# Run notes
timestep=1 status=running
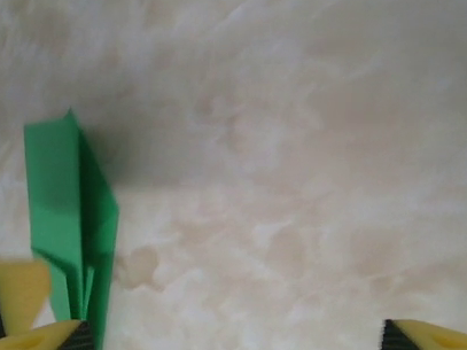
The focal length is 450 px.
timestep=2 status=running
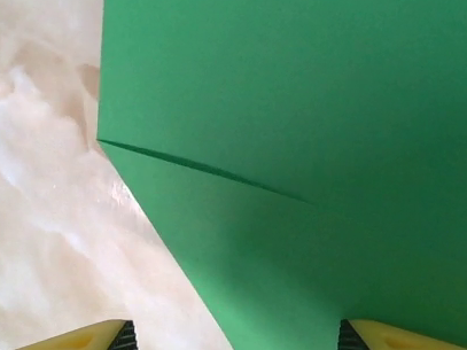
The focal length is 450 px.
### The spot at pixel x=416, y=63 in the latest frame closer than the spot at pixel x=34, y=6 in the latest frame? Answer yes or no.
yes

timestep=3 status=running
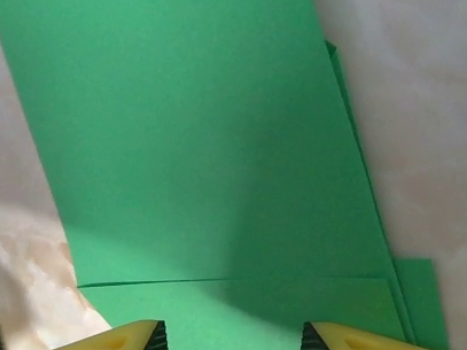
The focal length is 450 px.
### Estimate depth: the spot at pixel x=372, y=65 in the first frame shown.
Approximately 0.211 m.

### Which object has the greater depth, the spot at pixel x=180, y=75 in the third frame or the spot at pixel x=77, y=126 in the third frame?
The more distant is the spot at pixel x=77, y=126 in the third frame.

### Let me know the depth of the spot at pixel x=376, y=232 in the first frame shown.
Looks like 0.204 m.

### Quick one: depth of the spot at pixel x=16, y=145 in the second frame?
Approximately 0.122 m.

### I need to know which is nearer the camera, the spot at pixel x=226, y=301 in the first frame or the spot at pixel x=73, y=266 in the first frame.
The spot at pixel x=226, y=301 in the first frame is closer to the camera.

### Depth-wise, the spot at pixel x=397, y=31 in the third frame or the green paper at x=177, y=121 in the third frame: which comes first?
Should be the spot at pixel x=397, y=31 in the third frame.

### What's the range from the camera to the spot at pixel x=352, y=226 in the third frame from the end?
Approximately 0.210 m.

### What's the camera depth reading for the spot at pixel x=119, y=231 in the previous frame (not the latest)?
I'd say 0.117 m.

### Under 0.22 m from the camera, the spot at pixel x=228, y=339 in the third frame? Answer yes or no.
yes

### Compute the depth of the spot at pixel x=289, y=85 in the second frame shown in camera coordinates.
Its depth is about 0.092 m.

